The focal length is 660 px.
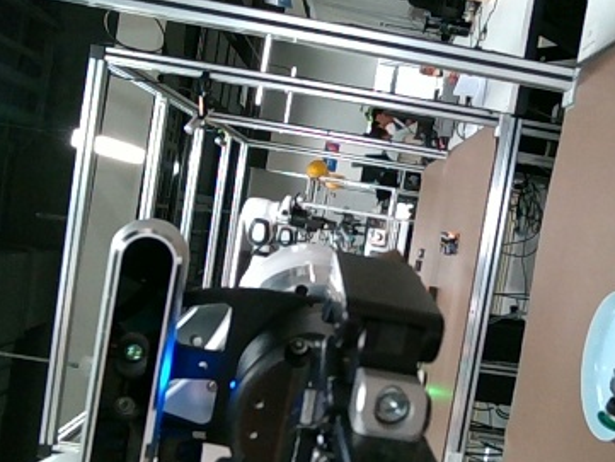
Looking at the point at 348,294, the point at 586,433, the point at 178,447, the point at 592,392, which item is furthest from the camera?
the point at 586,433

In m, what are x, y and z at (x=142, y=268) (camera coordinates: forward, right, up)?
(0.302, -0.071, -0.017)

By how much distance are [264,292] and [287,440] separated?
9.3cm

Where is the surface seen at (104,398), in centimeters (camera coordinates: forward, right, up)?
(30.4, -8.8, -7.4)

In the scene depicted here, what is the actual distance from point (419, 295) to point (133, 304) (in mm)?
155

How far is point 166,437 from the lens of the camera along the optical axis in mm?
320

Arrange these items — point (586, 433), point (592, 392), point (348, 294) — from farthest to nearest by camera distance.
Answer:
point (586, 433)
point (592, 392)
point (348, 294)

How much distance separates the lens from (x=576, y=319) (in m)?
0.972

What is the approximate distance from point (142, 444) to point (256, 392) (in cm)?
6.6

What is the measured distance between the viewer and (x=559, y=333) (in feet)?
3.398

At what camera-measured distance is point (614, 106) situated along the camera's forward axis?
0.969 metres

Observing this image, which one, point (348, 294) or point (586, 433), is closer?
point (348, 294)

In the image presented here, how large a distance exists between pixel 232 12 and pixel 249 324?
1.037m

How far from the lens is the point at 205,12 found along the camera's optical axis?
124.4 cm

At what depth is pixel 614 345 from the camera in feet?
2.513

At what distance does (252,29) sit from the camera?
1258mm

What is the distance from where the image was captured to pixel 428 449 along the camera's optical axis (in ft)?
0.511

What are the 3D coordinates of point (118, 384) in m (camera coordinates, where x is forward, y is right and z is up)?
(0.304, -0.083, -0.068)

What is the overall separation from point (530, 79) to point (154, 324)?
1.084 meters

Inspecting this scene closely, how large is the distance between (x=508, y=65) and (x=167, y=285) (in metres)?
1.070

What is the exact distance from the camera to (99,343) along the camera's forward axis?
30.3 centimetres

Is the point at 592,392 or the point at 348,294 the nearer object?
the point at 348,294
